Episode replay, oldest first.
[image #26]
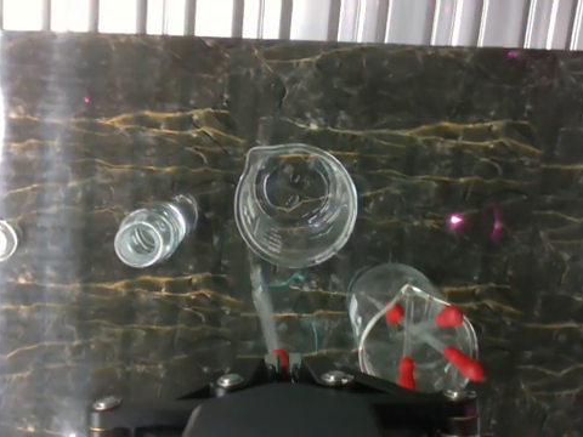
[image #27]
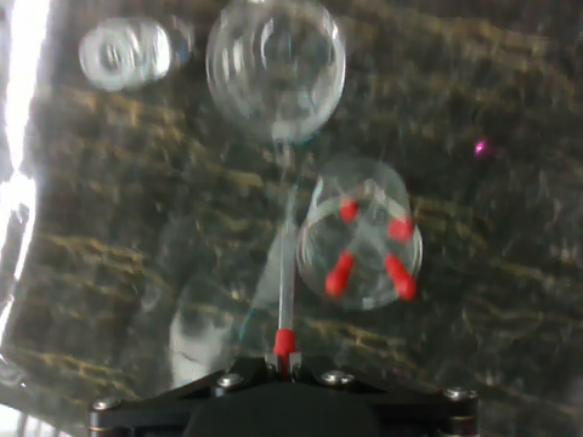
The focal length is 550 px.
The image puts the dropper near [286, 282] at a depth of 502 mm.
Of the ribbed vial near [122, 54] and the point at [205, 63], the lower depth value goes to the ribbed vial near [122, 54].
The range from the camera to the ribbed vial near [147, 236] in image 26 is 413 mm.
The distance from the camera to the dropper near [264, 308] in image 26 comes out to 494 mm.
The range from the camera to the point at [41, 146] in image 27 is 483 mm.
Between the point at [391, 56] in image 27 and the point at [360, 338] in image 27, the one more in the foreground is the point at [391, 56] in image 27.
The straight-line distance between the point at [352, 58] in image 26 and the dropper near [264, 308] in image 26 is 230 mm.
